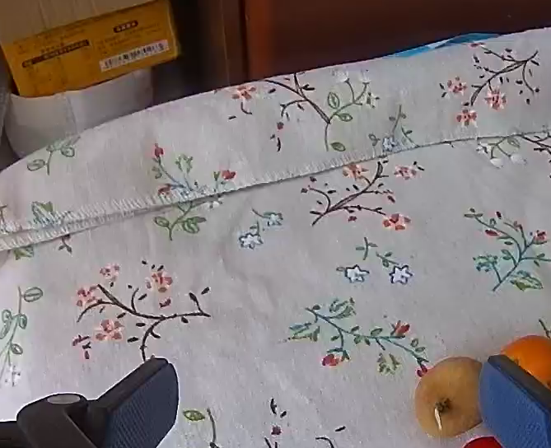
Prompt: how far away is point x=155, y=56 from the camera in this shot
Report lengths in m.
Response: About 0.46 m from the camera.

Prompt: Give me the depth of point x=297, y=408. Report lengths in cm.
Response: Point x=297, y=408 sits about 22 cm away.

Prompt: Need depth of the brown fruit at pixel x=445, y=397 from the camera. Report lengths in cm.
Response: That's 19 cm.

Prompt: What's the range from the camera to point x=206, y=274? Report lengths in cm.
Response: Point x=206, y=274 sits about 26 cm away.

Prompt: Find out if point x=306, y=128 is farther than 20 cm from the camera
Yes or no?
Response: Yes.

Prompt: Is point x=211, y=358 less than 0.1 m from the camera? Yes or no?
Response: No.

